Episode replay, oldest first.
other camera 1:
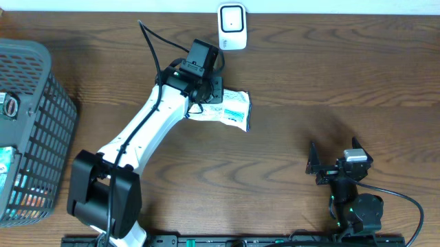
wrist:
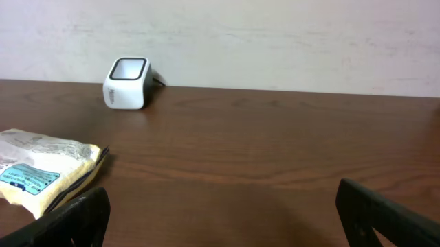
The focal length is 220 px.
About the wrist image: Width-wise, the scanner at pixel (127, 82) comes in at one hundred eleven millimetres.
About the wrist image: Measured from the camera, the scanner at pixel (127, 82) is four hundred sixty-nine millimetres away.
